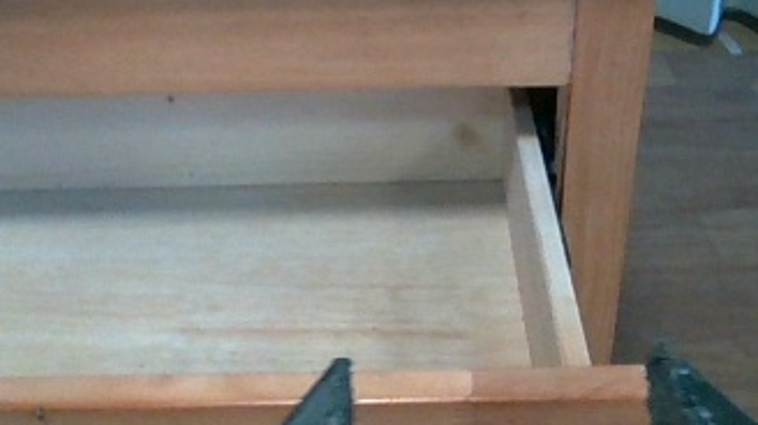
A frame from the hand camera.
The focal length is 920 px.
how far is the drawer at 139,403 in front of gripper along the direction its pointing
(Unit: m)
0.130 m ahead.

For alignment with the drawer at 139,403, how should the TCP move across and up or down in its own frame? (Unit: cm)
Move 9.2 cm to the left and 12.9 cm down.

